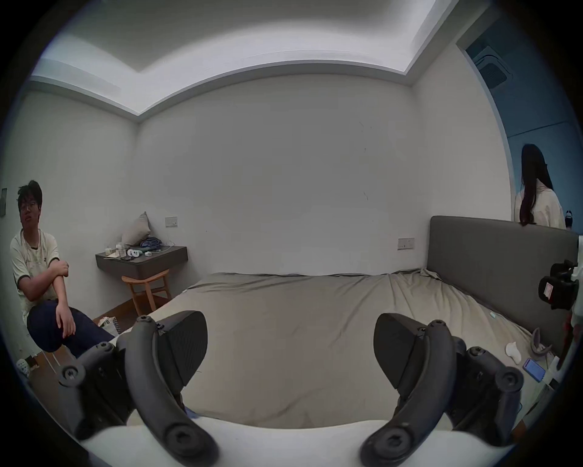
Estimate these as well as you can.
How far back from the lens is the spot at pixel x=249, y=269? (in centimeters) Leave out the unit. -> 144.0
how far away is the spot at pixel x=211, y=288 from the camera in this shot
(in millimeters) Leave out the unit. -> 1139
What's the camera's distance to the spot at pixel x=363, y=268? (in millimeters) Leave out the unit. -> 1350
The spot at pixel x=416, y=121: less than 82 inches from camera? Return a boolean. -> true
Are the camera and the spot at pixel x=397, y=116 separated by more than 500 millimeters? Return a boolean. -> true
